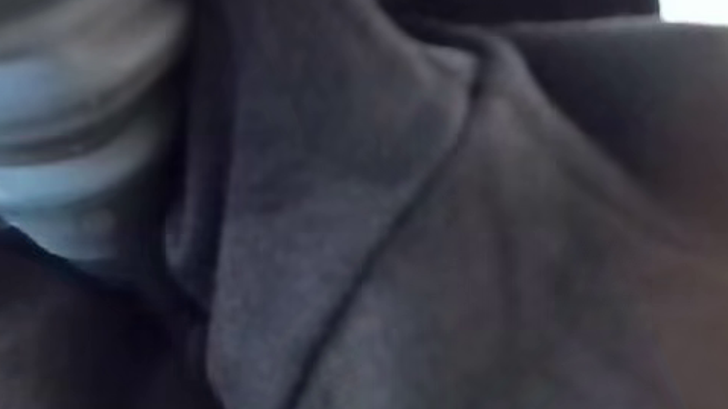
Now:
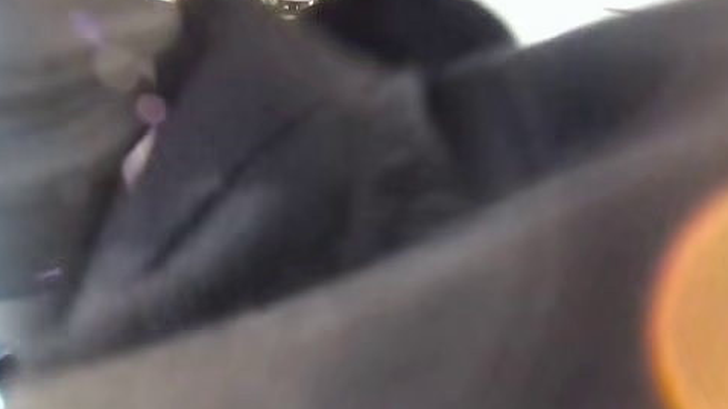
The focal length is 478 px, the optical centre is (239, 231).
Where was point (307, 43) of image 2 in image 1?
moved
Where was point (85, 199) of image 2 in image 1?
moved
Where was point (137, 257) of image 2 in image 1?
moved
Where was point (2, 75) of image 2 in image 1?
moved
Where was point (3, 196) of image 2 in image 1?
moved
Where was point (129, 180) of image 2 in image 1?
moved
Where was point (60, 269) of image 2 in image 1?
moved
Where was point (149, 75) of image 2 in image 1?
moved
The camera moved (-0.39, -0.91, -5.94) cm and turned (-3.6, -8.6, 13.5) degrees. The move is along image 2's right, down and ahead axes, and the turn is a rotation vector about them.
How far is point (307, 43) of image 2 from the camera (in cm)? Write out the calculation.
Match in image 1: it moved, so can't triangulate
Depth ≈ 7.5 cm
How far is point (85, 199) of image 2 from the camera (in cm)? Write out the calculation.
Match in image 1: it moved, so can't triangulate
Depth ≈ 7.1 cm
